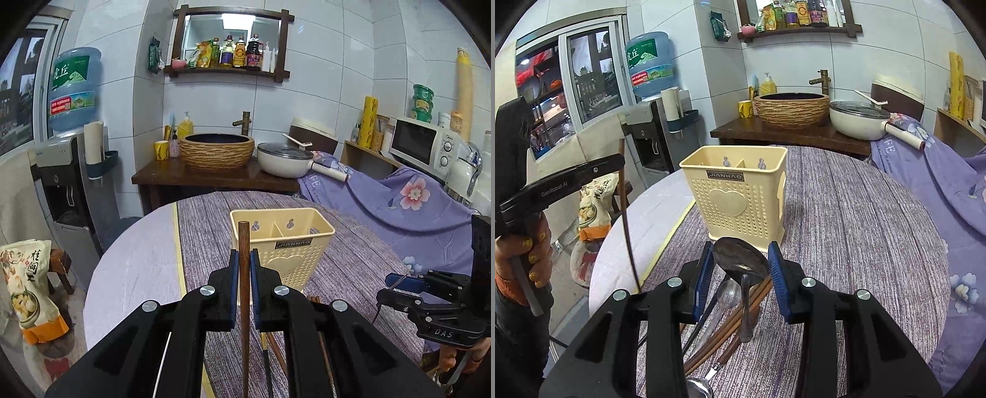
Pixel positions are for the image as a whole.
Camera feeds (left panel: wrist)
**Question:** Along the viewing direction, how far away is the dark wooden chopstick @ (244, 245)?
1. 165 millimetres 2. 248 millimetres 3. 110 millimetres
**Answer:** 3.

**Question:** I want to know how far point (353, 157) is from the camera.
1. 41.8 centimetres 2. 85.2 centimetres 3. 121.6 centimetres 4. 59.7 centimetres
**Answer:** 3.

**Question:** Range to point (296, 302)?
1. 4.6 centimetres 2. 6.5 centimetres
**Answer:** 2.

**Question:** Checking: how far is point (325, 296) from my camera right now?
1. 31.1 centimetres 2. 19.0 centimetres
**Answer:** 1.

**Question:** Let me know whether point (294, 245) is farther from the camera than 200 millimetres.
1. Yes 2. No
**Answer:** 1.

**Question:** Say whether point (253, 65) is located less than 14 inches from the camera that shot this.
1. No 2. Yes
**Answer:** 1.

